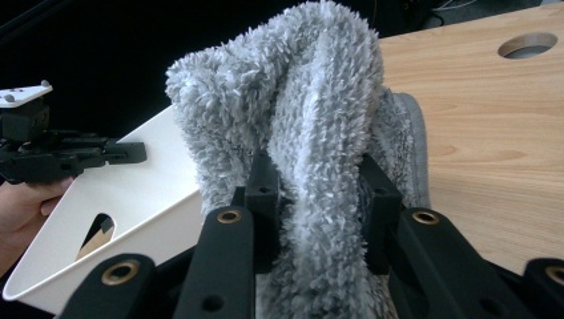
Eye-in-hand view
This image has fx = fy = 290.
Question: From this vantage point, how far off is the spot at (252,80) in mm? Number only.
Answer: 92

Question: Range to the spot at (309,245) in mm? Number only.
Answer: 78

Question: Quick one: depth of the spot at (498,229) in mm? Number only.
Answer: 208

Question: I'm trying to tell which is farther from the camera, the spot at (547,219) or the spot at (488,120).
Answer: spot at (488,120)

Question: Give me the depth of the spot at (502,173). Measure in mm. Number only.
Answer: 235

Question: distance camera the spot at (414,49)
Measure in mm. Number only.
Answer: 432

